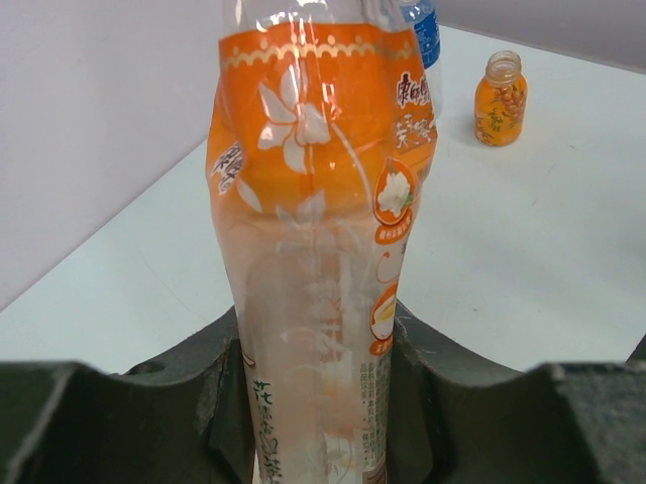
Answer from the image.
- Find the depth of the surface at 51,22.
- Around 51.4 centimeters.
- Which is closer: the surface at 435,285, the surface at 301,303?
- The surface at 301,303.
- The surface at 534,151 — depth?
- Around 52.6 centimeters.
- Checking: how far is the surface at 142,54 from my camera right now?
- Around 60.4 centimeters.
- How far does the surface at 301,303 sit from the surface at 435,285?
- Around 40.5 centimeters.
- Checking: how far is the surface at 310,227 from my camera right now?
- Around 7.7 centimeters.
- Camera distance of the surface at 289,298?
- Around 8.4 centimeters.
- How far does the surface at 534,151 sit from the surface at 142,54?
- Around 59.3 centimeters.
